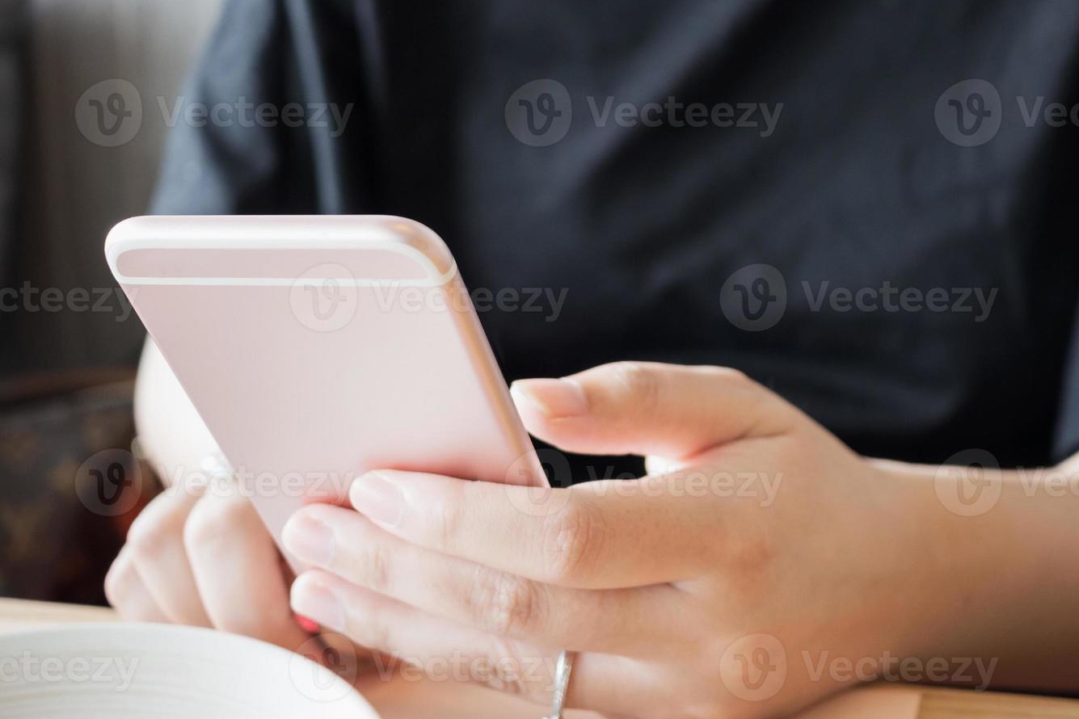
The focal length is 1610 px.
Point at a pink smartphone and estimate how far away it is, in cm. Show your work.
Pixel: (323, 347)
Opposite edges: (109, 245), (544, 476)
Size in pixels = √((544 − 109)² + (476 − 245)²) = 493 px
True size ≈ 9.8 cm
Depth = focal length × true size / size in pixels = 1610 × 9.8 / 493 = 32.0 cm
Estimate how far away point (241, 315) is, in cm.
31.8
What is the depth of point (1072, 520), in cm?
42.4
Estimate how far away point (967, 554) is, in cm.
39.9
